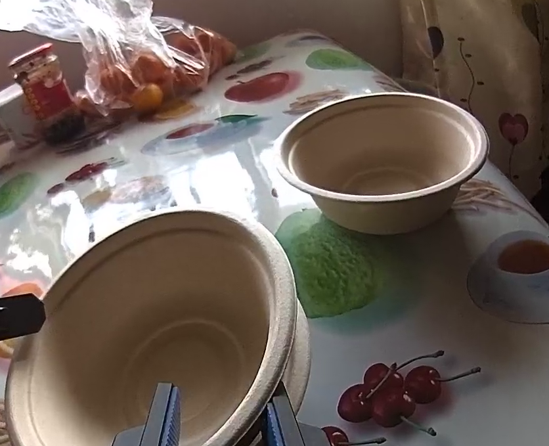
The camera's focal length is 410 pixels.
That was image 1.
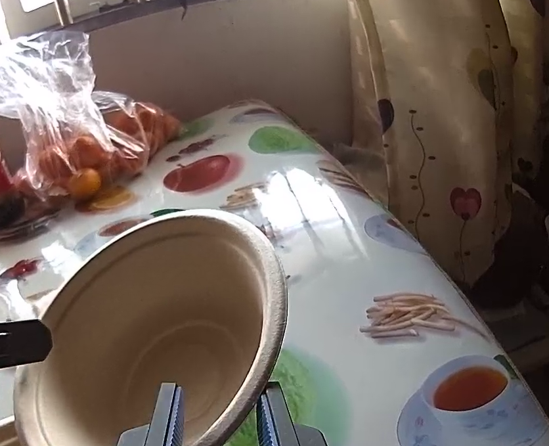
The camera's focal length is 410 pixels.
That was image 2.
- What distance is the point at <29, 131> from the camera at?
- 0.442 m
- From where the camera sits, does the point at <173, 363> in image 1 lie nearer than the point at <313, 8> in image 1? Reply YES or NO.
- YES
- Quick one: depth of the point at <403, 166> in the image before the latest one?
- 0.275 m
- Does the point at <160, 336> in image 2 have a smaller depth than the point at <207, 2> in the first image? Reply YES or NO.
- YES
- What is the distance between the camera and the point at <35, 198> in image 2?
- 0.462 m
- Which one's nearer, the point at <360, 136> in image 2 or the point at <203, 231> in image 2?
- the point at <203, 231> in image 2
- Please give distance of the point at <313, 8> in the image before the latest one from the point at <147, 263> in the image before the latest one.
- 0.648 m
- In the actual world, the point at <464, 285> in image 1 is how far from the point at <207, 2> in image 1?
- 0.639 m
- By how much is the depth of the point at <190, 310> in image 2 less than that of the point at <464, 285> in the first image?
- 0.032 m
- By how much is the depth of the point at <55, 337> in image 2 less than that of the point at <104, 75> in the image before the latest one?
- 0.313 m
